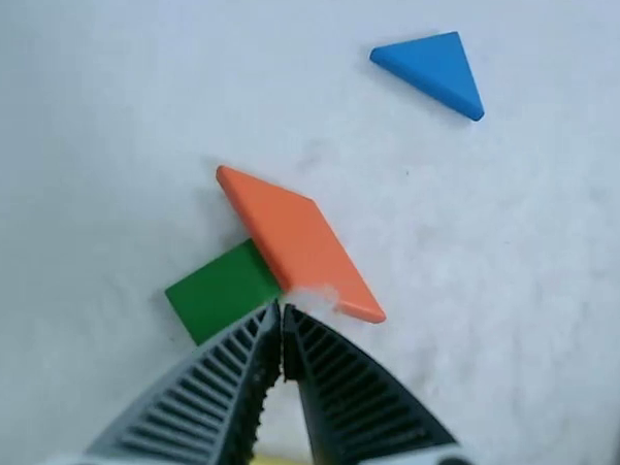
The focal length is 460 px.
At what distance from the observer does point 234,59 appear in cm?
17.0

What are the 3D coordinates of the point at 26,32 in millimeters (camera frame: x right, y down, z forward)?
(-101, -71, 165)

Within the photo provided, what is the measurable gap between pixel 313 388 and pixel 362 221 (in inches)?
3.11

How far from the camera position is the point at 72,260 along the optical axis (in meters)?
0.156

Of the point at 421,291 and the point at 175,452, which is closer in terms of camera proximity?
the point at 175,452

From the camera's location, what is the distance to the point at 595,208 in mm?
174

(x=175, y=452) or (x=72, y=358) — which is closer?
(x=175, y=452)

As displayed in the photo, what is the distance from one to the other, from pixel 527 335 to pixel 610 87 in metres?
0.102

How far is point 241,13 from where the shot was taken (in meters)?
0.173

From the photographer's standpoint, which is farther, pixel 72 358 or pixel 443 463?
pixel 72 358

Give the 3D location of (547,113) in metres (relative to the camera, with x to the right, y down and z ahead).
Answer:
(0.090, -0.045, 0.178)

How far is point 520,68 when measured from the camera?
0.179 metres

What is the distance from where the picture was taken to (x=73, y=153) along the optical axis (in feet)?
0.527

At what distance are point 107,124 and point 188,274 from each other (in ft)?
0.196

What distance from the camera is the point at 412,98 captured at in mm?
174

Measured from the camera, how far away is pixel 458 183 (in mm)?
171

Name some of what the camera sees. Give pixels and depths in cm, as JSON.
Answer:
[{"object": "orange parallelogram", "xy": [297, 240], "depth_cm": 15.0}, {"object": "green square", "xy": [220, 293], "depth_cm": 15.0}]

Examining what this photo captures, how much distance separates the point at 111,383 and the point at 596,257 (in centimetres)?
17.5
